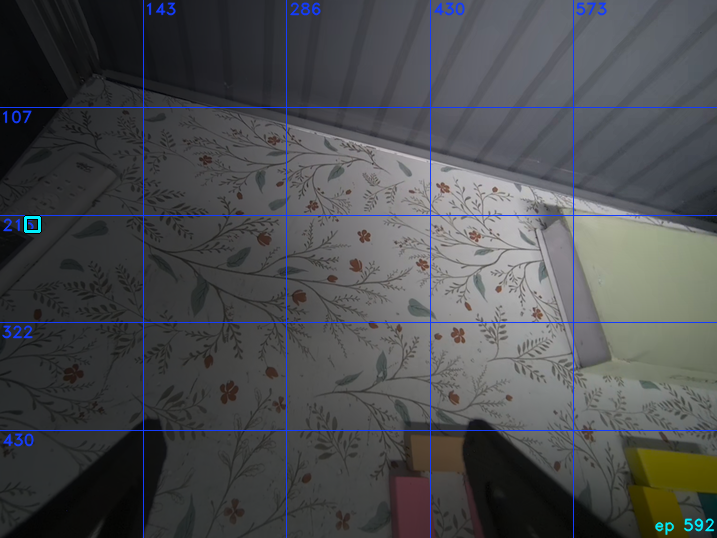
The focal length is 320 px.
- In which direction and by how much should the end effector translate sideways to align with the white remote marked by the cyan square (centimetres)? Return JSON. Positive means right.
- {"right_cm": -26.5}
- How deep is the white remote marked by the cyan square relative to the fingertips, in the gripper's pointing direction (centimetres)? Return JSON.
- {"answer_cm": 21.7}
